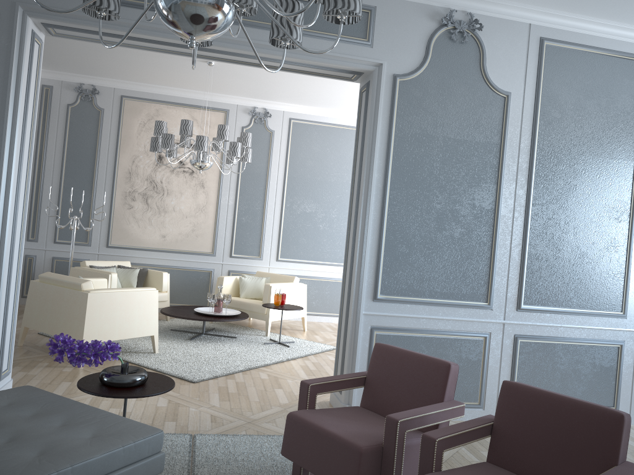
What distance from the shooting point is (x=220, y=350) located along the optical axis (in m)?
4.91

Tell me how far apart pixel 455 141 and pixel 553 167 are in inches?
28.8

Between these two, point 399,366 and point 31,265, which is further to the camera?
point 31,265

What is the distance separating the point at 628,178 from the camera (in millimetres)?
3825

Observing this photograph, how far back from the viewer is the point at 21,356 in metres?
4.16

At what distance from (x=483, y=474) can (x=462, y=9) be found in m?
2.84

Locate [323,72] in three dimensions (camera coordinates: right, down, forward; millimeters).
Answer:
(42, -1017, 3579)

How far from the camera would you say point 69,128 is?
6495mm

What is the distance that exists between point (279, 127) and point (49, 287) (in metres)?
3.58

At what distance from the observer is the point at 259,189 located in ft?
22.8

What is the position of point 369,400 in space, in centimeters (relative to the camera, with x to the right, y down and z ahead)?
(25, 82, 260)

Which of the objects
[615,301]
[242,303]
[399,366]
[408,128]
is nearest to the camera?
[399,366]

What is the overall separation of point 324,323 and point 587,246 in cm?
390

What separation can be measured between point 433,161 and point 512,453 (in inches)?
77.4

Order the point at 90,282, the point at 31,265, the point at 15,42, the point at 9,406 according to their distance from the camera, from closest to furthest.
the point at 9,406, the point at 15,42, the point at 90,282, the point at 31,265

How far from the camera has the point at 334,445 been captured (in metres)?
2.11

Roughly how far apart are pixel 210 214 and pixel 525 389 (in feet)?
17.3

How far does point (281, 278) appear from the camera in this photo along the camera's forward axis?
6.43 m

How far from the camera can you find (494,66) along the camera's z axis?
11.9 feet

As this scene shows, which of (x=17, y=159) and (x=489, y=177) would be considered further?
(x=489, y=177)

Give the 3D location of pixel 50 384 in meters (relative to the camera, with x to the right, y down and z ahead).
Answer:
(-1.73, 1.02, 3.56)

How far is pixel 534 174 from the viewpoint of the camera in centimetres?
367

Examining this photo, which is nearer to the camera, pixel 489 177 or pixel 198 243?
pixel 489 177
